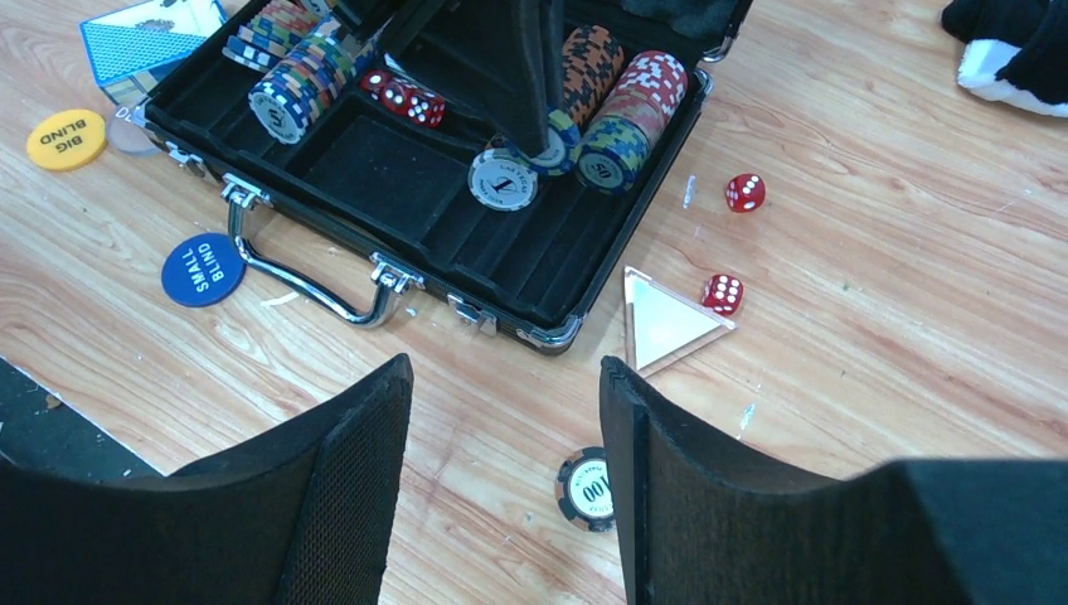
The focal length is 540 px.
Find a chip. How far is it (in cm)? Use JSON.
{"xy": [583, 492], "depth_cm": 26.4}
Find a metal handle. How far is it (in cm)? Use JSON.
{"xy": [394, 280], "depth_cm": 28.2}
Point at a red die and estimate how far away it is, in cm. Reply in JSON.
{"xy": [724, 289], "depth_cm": 29.6}
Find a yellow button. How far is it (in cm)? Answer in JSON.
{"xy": [68, 139], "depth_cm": 35.2}
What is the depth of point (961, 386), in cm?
29.3
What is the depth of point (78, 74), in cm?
37.8
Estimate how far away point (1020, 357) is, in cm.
30.0
